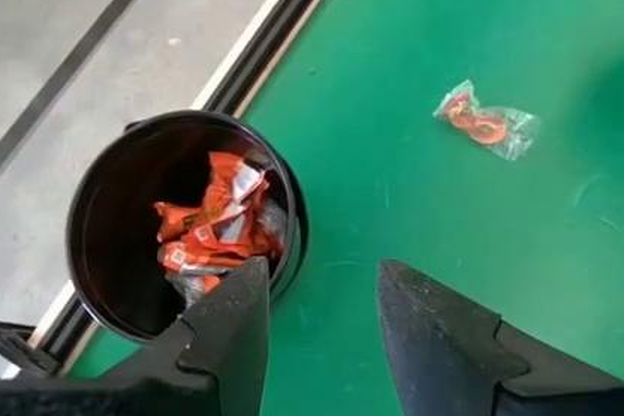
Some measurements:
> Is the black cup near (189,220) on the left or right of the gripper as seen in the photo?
I'm going with left.
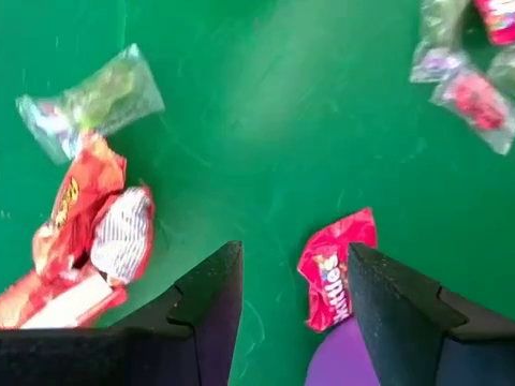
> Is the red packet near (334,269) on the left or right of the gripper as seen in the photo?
I'm going with right.
